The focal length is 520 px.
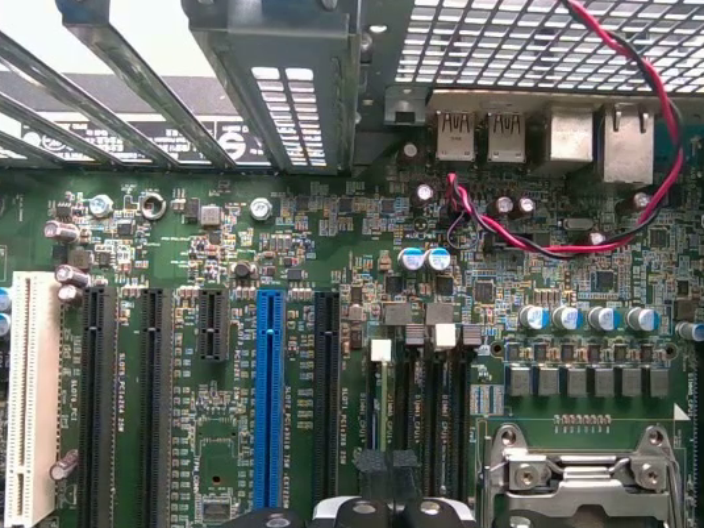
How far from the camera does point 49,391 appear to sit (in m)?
0.185

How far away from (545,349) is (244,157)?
0.439ft

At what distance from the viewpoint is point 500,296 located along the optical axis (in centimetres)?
19.4

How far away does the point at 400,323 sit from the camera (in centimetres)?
18.7

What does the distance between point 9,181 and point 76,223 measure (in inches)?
1.16

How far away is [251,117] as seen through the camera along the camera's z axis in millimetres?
128

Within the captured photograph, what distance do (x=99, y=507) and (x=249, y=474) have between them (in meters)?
0.052

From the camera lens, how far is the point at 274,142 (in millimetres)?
153

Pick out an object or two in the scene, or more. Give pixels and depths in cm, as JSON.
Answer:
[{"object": "green motherboard", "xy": [334, 227], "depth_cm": 19.5}]

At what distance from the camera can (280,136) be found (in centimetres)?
14.5

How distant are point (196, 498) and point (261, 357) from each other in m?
0.059

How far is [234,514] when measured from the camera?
0.620 feet

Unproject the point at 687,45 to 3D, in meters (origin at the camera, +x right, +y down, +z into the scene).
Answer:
(0.085, -0.055, 0.129)

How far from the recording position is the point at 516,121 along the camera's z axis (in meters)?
0.180

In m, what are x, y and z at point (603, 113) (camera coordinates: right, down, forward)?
(0.082, -0.049, 0.167)

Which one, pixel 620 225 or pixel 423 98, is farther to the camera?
pixel 620 225
